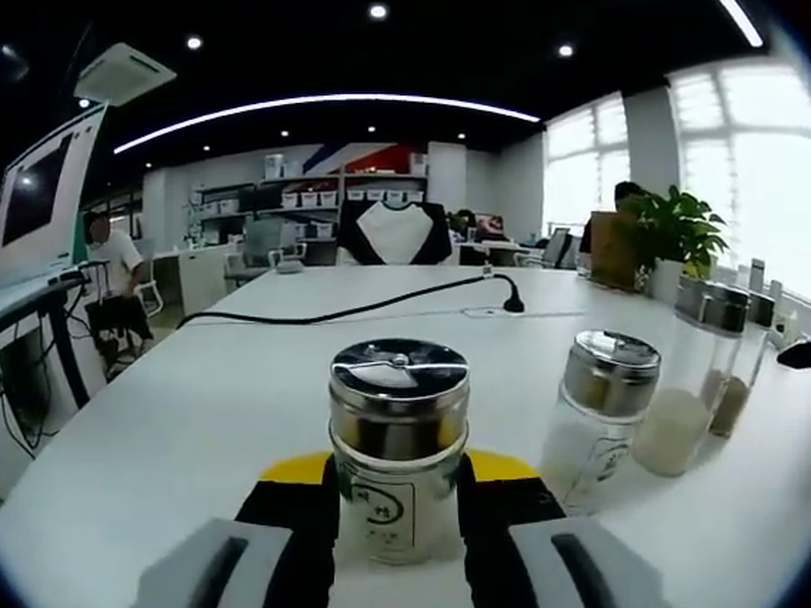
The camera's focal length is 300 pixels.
I'd like to know the distance between the shiny metal shaker lid at pixel column 399, row 390 and the seasoning bottle at pixel column 608, row 381. In centimeters, please. A rough figure will do. Just the number.

8

What's the distance to the shiny metal shaker lid at pixel column 399, row 390 from the camera position? In centimeters, please. A rough figure will do. Just the number.

8

To grasp the shiny metal shaker lid at pixel column 399, row 390, what opening width is needed? In centimeters, please. A rough figure will do. Just the number.

4

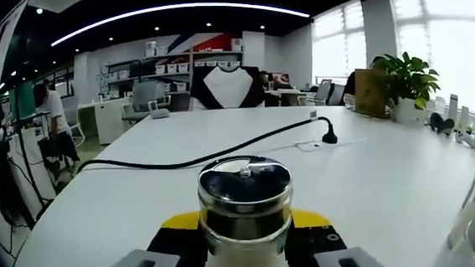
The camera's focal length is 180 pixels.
What's the distance to the shiny metal shaker lid at pixel column 238, row 186 from the camera position? In centimeters, please. A rough figure will do. Just the number.

8

